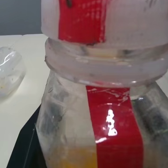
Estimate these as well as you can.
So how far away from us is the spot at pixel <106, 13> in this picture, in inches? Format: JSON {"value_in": 2.1}
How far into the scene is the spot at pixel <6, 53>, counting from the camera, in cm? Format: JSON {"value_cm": 30.4}
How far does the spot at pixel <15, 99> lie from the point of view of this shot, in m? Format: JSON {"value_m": 0.293}
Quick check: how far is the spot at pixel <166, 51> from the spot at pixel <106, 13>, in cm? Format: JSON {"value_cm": 2.6}
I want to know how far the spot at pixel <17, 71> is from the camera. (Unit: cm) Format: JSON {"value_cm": 32.6}
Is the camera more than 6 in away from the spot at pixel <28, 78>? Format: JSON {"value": true}
